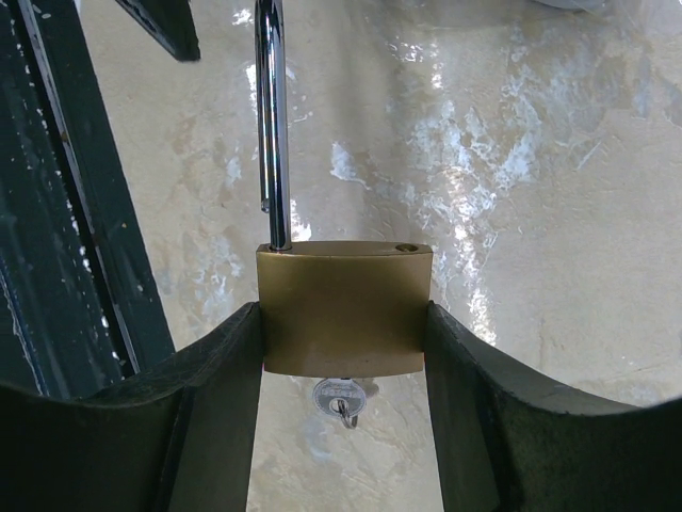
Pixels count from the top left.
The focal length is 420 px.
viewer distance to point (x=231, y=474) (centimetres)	9.9
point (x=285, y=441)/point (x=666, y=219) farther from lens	point (x=285, y=441)
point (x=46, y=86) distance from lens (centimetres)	26.8
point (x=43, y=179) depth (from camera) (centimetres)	27.2
